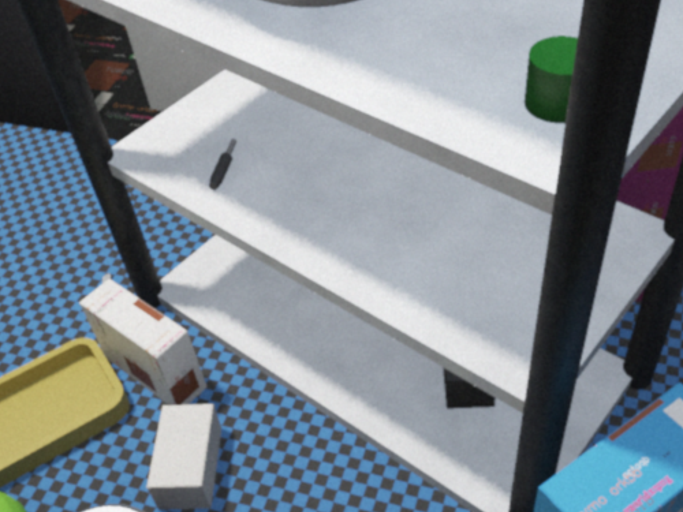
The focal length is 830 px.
Estimate the distance from the camera to the cylinder at pixel (549, 78). I need it in centimetres. No need to be exact. Digits only.
=> 32
What distance is the plug at pixel (221, 167) from the camera at, in centimetres? No need to be exact. Digits only.
=> 54
Give me the depth of the box at pixel (630, 503). I need it in centimetres. No need to be exact. Digits only.
=> 35
what depth is point (4, 129) at
I need it in centimetres. No need to be exact. Digits only.
=> 86
If I'm looking through this camera, how far away is point (577, 169), in centimetres? No need to be exact. Digits only.
=> 28
Is point (614, 174) farther from the camera than point (178, 373), or is it the other way around?
=> point (178, 373)
Need depth of point (183, 374) from the camera. I need it in centimetres. No need to be exact. Digits only.
=> 58
Work out how far point (392, 399) is from the camera's viewpoint. I need it in centimetres. No need to be exact. Digits only.
=> 58
